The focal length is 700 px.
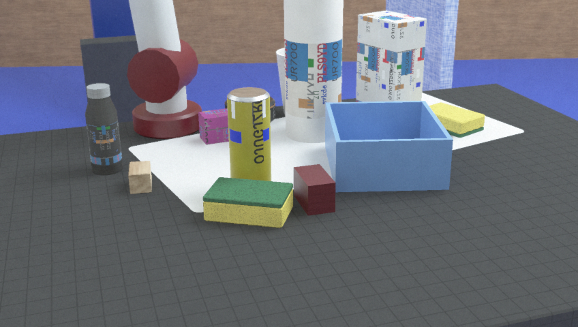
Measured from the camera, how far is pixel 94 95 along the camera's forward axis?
937 millimetres

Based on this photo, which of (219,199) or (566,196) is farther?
(566,196)

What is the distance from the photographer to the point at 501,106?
1.245 metres

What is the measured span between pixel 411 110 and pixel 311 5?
213 mm

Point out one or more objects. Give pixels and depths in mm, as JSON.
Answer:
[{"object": "bottle", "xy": [103, 131], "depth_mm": 950}, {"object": "box", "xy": [390, 57], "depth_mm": 1106}, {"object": "block", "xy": [314, 189], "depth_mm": 841}, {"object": "sponge", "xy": [248, 201], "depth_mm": 816}]

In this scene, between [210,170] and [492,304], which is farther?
[210,170]

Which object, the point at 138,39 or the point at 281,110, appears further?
the point at 281,110

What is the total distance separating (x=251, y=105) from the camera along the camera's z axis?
849 mm

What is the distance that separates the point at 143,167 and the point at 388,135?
369 millimetres

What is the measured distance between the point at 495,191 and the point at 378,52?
32.7cm

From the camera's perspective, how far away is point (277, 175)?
96.7 centimetres

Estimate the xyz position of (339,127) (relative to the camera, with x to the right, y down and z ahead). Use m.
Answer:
(0.075, -0.055, 1.051)

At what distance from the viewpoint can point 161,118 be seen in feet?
3.587

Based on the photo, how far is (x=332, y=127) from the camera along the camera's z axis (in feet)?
3.085

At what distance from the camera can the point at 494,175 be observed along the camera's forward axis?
96.0 cm

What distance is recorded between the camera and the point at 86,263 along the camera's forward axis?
2.466 ft

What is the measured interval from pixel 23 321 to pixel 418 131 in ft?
2.068

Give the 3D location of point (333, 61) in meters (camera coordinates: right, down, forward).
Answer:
(0.066, -0.152, 1.045)
